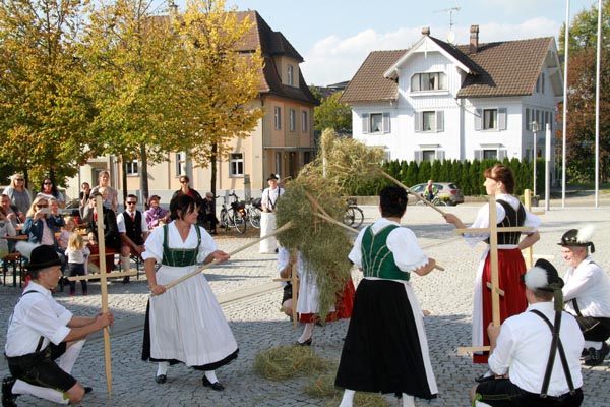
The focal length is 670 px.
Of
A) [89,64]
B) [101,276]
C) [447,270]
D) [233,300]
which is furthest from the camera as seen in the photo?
[89,64]

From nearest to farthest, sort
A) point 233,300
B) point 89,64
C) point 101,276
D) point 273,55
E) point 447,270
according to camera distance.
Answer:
point 101,276 < point 233,300 < point 447,270 < point 89,64 < point 273,55

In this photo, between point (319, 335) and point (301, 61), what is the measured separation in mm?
37370

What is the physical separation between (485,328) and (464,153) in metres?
38.9

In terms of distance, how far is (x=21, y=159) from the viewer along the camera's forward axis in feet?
74.5

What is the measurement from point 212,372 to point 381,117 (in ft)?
134

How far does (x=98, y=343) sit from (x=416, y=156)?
38764 millimetres

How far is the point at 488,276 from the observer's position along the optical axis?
252 inches

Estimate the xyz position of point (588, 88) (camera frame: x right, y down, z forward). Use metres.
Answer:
(21.24, -8.65, 50.47)

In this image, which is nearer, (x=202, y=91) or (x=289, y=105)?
(x=202, y=91)

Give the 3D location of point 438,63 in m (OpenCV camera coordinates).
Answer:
(8.70, -9.10, 43.81)

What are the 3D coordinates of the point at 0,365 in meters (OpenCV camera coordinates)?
(-3.24, 1.72, 7.16)

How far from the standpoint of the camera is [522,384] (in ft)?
14.1

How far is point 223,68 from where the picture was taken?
22516mm

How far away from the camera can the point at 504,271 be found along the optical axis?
6344 mm

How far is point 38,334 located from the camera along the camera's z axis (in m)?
5.51

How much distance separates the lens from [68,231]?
12.1m

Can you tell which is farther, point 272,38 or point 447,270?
point 272,38

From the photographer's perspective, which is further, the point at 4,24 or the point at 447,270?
the point at 4,24

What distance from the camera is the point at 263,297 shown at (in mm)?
10859

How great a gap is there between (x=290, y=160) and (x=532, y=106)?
1630 cm

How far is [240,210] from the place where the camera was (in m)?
21.5

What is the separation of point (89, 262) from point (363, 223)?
44.2 ft
